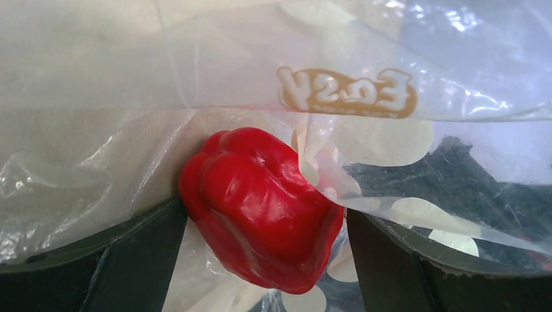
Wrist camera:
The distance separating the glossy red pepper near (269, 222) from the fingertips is 3.9 cm.
